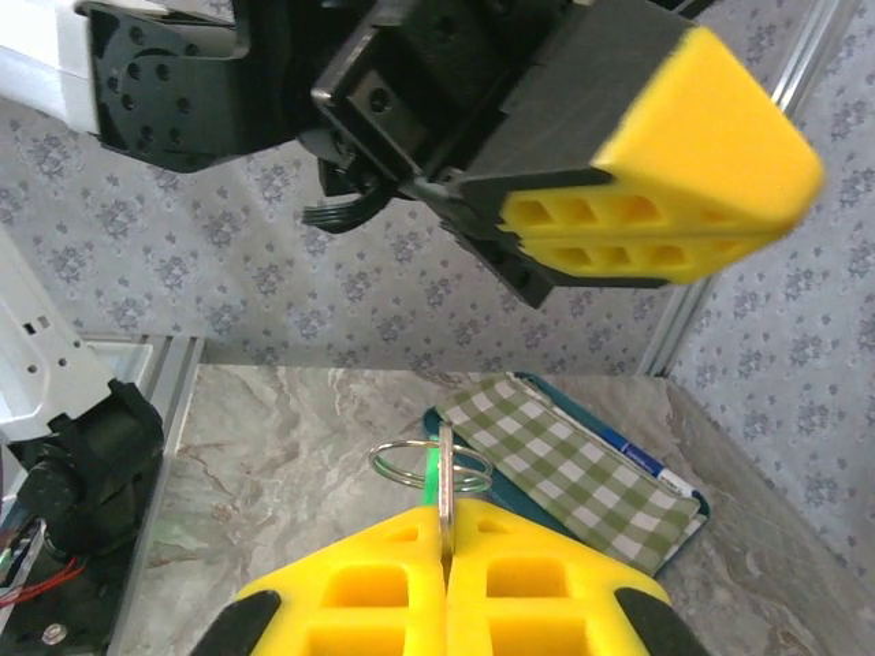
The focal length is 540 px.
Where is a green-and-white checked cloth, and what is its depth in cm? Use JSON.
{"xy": [630, 515], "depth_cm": 58.5}
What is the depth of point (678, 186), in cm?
9.9
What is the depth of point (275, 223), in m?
0.662
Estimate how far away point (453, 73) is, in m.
0.133
